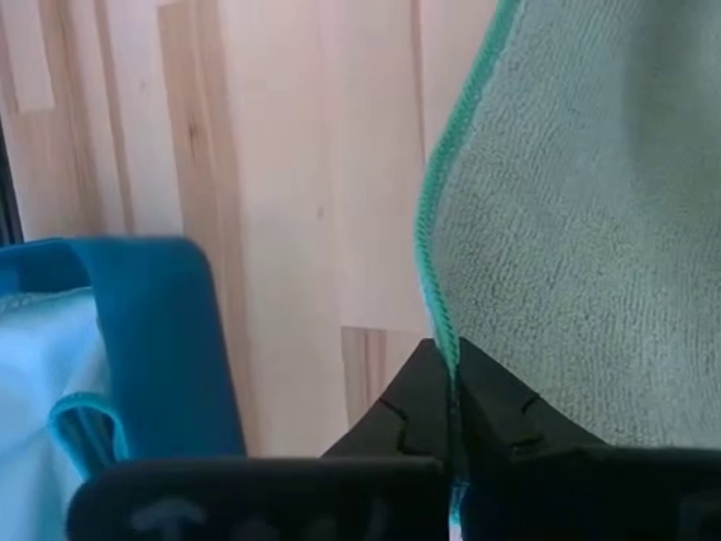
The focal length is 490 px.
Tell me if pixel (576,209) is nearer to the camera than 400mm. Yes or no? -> yes
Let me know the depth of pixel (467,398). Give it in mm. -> 77
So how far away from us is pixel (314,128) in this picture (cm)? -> 21.1
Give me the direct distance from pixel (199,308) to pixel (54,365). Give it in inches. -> 3.3
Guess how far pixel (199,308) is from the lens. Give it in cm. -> 24.2
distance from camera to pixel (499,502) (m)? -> 0.062
